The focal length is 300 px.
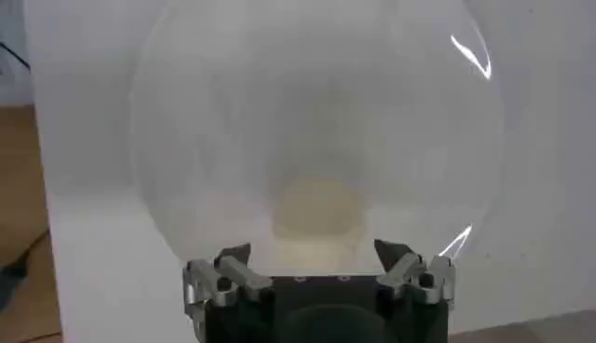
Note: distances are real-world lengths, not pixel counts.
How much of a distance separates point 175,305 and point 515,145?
0.355 meters

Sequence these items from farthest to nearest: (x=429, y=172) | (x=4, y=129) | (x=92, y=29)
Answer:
(x=4, y=129)
(x=429, y=172)
(x=92, y=29)

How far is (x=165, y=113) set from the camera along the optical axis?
0.226 meters

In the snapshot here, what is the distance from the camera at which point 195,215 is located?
24.4 cm

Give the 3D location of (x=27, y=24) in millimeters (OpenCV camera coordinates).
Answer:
(-196, -109, 216)

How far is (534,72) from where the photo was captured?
0.301 metres

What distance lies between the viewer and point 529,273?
1.073ft

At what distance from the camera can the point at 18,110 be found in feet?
2.829

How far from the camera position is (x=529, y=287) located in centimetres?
32.9

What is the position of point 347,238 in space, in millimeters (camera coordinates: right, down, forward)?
(43, 56, 274)

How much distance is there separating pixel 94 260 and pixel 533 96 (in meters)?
0.430

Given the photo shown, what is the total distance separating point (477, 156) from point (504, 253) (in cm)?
12.0

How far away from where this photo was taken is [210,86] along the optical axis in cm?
23.5

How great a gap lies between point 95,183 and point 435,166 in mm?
288

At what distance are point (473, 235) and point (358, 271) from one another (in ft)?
0.401

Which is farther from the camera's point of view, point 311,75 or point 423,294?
point 311,75

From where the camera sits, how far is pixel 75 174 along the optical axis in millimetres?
231

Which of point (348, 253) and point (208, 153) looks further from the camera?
point (348, 253)

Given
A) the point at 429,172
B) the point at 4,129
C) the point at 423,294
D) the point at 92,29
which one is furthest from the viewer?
the point at 4,129

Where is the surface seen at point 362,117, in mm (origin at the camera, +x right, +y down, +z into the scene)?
(54, -51, 265)

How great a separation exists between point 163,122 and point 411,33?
0.216 metres

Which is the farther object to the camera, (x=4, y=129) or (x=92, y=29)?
(x=4, y=129)

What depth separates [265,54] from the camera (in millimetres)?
241
